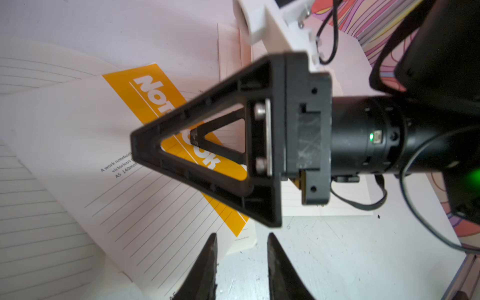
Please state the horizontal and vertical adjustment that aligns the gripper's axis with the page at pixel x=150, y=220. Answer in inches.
Go 3.3 inches left and 1.5 inches down.
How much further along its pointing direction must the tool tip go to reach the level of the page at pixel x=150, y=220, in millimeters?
Still 48 millimeters.
